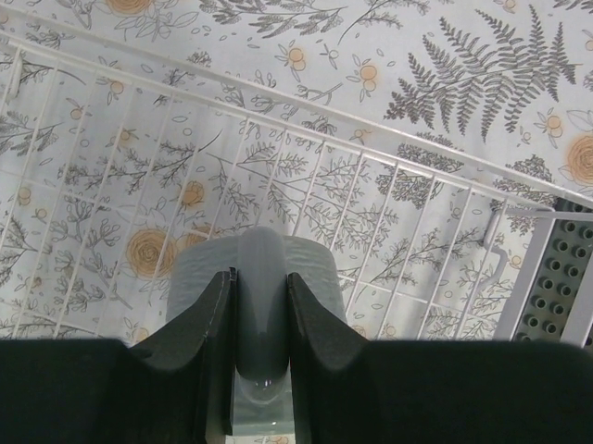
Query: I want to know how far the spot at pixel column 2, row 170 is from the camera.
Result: 28.7 centimeters
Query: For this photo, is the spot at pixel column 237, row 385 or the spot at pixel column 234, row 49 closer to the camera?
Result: the spot at pixel column 237, row 385
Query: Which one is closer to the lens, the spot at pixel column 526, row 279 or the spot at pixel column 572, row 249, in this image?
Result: the spot at pixel column 526, row 279
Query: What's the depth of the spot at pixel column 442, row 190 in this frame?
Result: 32.6 centimeters
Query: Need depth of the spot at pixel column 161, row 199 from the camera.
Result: 30.2 centimeters
